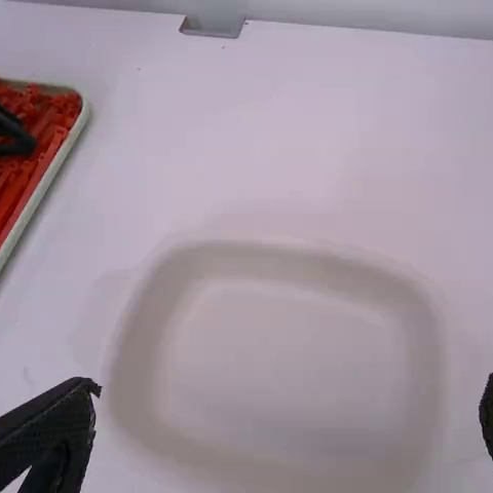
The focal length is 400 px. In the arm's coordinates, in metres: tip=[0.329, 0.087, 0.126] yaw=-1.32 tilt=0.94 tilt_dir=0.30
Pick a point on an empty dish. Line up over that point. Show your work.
Empty dish: at (287, 350)
Going straight down, the gripper lands at: (308, 436)
Offset right in the picture ≈ -0.013 m
Offset up in the picture ≈ 0.051 m
Picture right, in the arm's axes = (cos(yaw), sin(yaw)) = (cos(-1.32), sin(-1.32)) = (0.248, -0.969)
Picture up, in the arm's axes = (-sin(yaw), cos(yaw)) = (0.969, 0.248)
Move = offset right × picture right + offset up × picture up = -0.013 × (0.248, -0.969) + 0.051 × (0.969, 0.248) = (0.046, 0.025) m
Target = tip + move = (0.329, 0.087) + (0.046, 0.025) = (0.375, 0.112) m
Distance to move = √(0.046² + 0.025²) = 0.052 m
Lined up already (within 0.02 m)? 0.052 ≥ 0.02, so no
